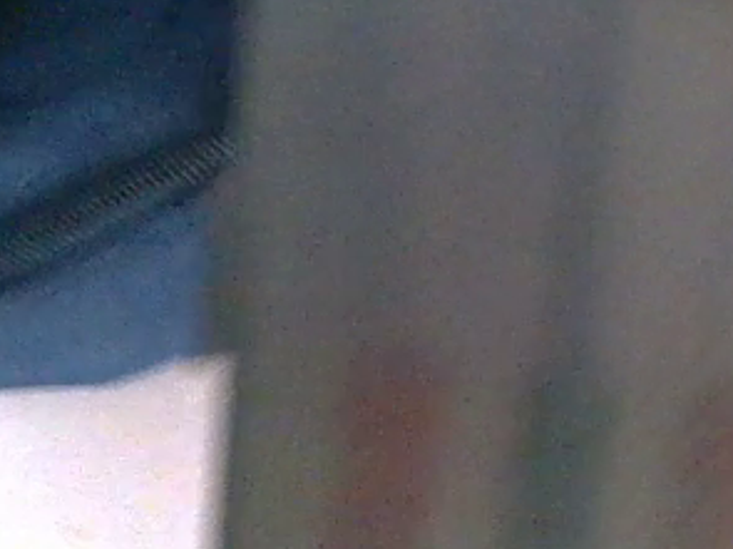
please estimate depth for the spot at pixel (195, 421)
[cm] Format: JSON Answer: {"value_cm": 24.1}
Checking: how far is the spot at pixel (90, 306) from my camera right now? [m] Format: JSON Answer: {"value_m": 0.188}
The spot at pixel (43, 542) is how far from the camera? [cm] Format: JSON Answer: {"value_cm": 23.4}
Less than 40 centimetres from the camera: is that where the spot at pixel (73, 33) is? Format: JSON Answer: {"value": true}
